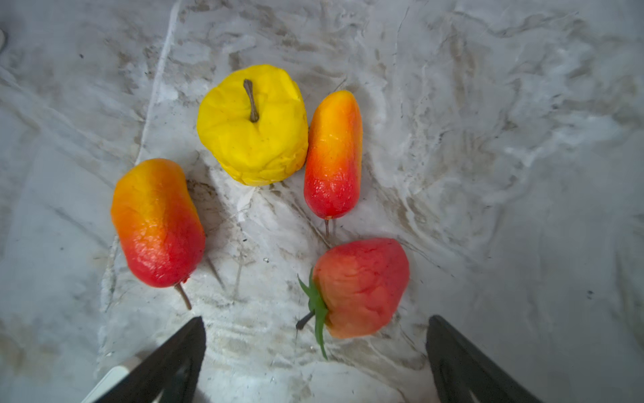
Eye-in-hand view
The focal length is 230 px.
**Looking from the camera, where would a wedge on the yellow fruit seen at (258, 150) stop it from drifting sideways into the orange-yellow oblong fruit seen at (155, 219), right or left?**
Left.

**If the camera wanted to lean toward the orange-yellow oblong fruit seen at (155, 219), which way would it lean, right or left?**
Left.

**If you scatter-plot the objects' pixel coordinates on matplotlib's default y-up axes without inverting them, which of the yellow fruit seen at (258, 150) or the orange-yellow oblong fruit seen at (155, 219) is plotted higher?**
The orange-yellow oblong fruit.

